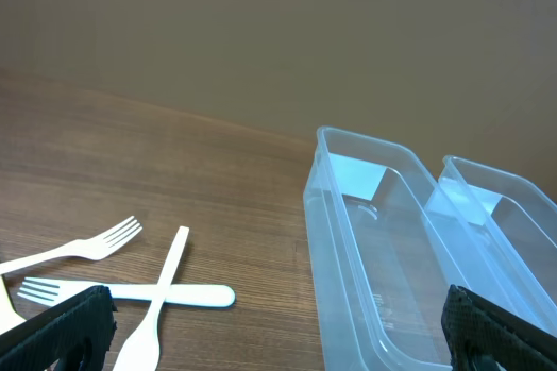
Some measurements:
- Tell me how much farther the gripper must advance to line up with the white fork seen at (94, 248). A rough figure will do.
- Roughly 173 mm.
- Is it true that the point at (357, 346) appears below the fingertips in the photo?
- Yes.
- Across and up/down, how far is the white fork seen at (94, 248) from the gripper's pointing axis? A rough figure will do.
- 164 mm to the left, then 114 mm down.
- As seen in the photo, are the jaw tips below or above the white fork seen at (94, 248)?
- Below.
